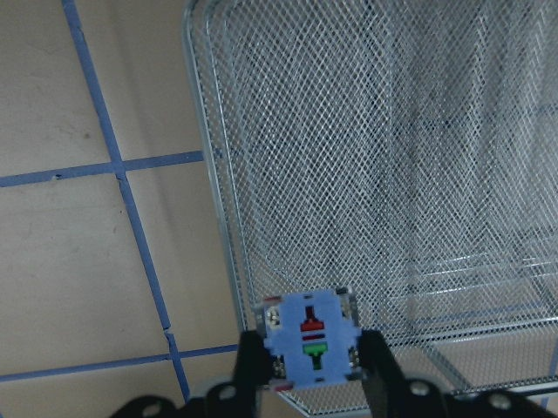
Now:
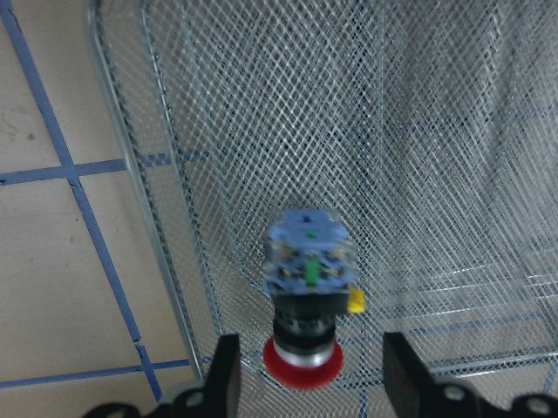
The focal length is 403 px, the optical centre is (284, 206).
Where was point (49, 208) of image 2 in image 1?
[97, 200]
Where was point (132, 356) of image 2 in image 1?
[162, 344]
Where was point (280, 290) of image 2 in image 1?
moved
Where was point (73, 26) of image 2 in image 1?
[130, 41]
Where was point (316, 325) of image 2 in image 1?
moved
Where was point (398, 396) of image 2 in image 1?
on the gripper
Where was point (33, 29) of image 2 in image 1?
[97, 43]
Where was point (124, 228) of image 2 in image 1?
[162, 219]
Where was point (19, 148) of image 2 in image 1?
[76, 146]
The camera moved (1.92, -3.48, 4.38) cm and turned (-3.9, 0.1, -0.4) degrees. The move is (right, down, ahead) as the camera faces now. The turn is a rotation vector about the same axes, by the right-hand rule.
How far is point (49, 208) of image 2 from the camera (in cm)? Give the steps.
Match in image 1: (97, 200)
Lens distortion: small
Without the rotation = (97, 200) rotated by (3.9, -0.1, 0.4) degrees = (96, 171)
Shift in x = 96 - 49 = 47 px
Pixels from centre = 96 - 284 = -188 px
Depth = (focal length * move right - pixels from centre * move ahead) / shift = (403 * 1.92 - (-188) * 4.38) / 47 = (773.76 - (-823.44)) / 47 = 1597.2 / 47 = 34.0 cm
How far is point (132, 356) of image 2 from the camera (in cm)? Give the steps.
Match in image 1: (162, 344)
Lens distortion: small
Without the rotation = (162, 344) rotated by (3.9, -0.1, 0.4) degrees = (163, 313)
Shift in y = 313 - 356 = -43 px
Pixels from centre = 313 - 206 = 107 px
Depth = (focal length * move down - pixels from centre * move ahead) / shift = (403 * (-3.48) - 107 * 4.38) / (-43) = (-1402.44 - 468.66) / (-43) = -1871.1 / (-43) = 43.5 cm
